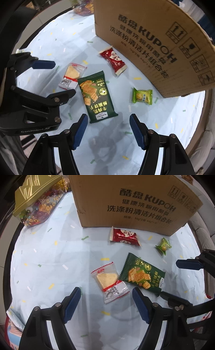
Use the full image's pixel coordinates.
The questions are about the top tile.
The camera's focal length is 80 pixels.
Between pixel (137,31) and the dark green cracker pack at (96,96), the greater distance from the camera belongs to the dark green cracker pack at (96,96).
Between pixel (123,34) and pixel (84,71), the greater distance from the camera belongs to pixel (84,71).
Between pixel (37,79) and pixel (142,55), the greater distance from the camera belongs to pixel (37,79).
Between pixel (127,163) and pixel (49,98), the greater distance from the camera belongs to pixel (127,163).
